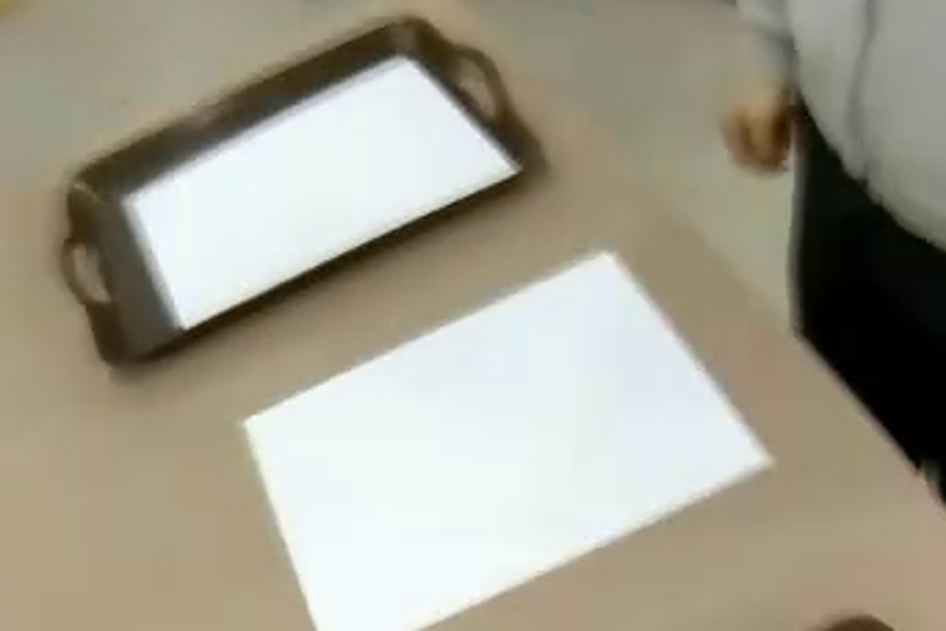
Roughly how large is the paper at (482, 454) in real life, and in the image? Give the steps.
Real size ≈ 29.6 cm
Opposite edges: (287, 546), (693, 356)
Apparent size = sqrt((693 - 287)^2 + (546 - 356)^2) = 448 px
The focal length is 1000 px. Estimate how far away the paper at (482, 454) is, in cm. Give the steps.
Depth = focal length * real size / apparent size = 1000 * 29.6 / 448 = 66.1 cm
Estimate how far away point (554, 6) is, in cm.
242.0
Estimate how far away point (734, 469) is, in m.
0.594
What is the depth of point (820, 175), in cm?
78.2
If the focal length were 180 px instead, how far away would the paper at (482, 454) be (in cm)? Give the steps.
Depth = focal length * real size / apparent size = 180 * 29.6 / 448 = 11.9 cm
